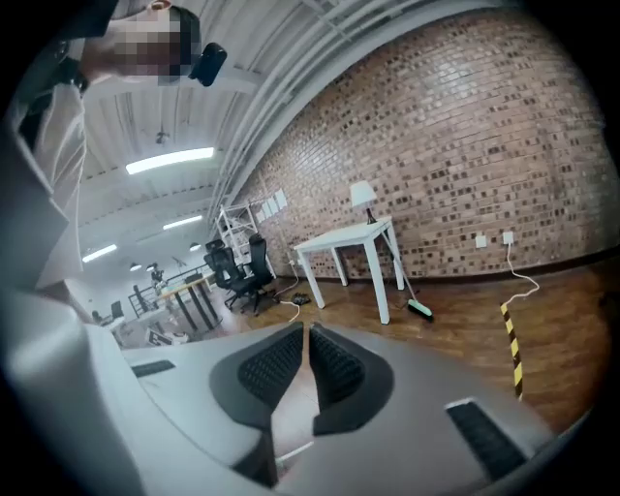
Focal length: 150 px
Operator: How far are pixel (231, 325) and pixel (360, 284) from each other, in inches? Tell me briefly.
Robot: The 3D distance between pixel (231, 325) and pixel (360, 284) comes to 71.1 inches.
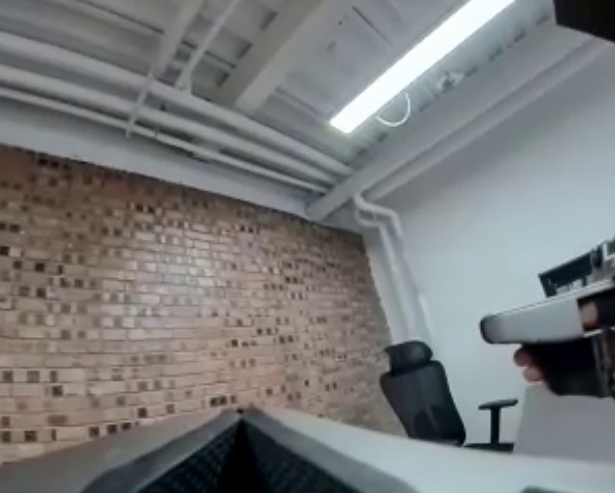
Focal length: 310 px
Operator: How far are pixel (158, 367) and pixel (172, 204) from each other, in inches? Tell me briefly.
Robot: The 3D distance between pixel (158, 367) and pixel (172, 204) comes to 37.6 inches.
